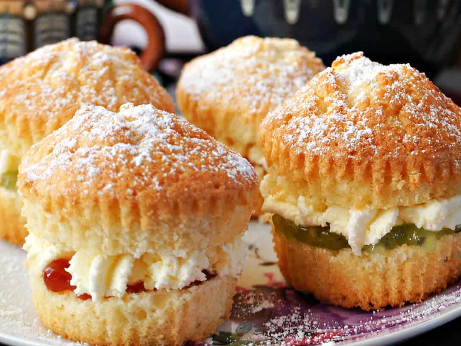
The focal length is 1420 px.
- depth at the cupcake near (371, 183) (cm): 43.5
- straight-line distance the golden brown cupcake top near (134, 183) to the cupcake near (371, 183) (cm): 7.4
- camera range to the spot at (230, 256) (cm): 43.2
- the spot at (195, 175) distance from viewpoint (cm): 41.9
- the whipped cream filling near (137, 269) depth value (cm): 41.7
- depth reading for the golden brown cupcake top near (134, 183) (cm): 41.2
